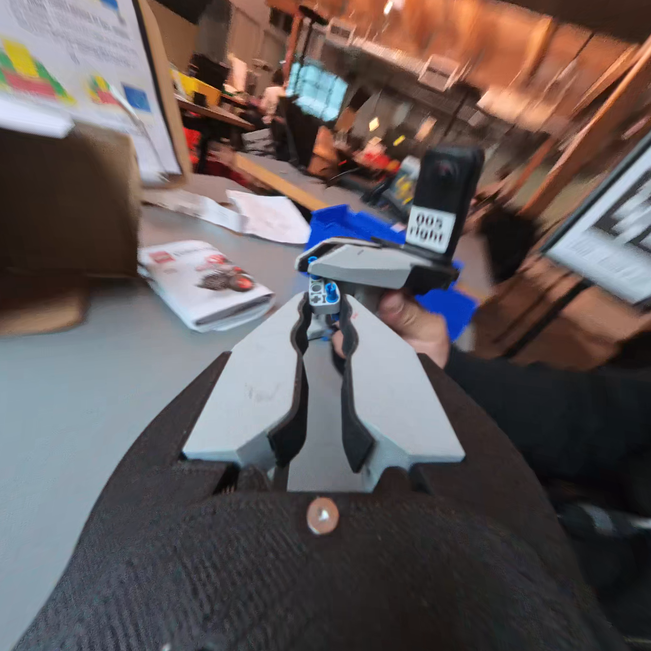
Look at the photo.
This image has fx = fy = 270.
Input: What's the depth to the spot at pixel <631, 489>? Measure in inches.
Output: 9.5 inches
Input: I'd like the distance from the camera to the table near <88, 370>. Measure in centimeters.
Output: 20.2 centimeters
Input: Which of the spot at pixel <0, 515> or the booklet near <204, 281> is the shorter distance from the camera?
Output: the spot at pixel <0, 515>
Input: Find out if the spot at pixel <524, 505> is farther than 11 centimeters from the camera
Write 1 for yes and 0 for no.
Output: 0
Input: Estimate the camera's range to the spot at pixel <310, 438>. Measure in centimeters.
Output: 23.3 centimeters
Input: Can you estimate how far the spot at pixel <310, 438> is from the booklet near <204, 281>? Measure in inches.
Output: 8.0 inches
